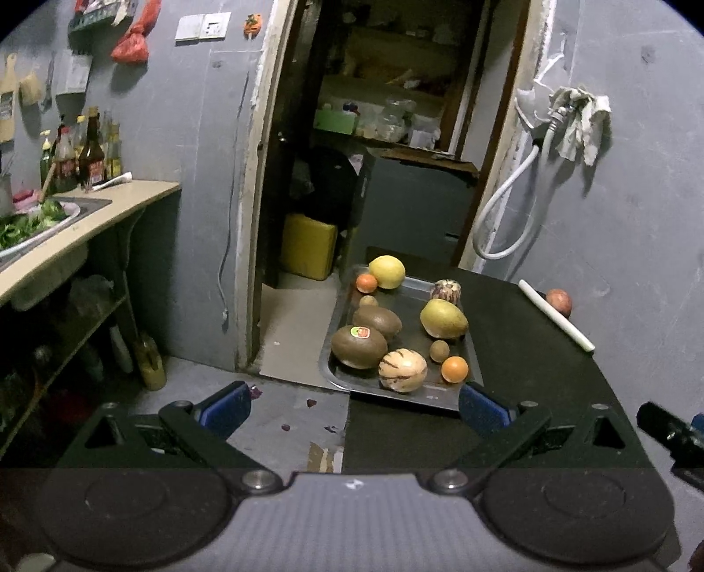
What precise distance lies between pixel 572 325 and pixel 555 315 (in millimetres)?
45

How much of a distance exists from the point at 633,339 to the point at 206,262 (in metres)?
1.179

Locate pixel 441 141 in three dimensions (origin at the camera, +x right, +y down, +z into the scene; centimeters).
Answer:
(54.4, -103.8, 183.2)

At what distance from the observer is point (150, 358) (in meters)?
1.031

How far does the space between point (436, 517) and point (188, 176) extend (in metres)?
1.062

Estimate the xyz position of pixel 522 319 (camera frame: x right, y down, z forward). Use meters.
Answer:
(0.326, 0.028, 0.583)

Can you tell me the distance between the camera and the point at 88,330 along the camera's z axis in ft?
2.449

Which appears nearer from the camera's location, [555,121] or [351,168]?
[555,121]

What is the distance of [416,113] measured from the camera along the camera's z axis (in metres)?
1.817

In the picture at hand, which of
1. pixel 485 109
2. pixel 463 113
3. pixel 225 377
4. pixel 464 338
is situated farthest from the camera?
pixel 463 113

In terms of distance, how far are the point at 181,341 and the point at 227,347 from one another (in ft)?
0.693

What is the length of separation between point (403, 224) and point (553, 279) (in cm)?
72.8

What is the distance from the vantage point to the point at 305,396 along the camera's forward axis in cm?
125.3

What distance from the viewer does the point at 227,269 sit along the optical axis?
1.027 m

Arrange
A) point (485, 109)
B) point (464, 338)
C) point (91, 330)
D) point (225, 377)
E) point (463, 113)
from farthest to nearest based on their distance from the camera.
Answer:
1. point (463, 113)
2. point (485, 109)
3. point (225, 377)
4. point (91, 330)
5. point (464, 338)

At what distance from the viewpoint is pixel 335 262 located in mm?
2105

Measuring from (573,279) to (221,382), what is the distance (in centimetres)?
125.5

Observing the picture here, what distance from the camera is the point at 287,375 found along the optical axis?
1314mm

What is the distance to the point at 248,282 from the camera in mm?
1079

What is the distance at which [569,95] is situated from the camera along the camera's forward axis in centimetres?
53.5

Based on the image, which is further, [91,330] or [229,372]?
[229,372]

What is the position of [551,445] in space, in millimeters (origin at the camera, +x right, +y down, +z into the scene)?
(60, 43, 81)

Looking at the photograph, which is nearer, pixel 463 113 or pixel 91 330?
pixel 91 330
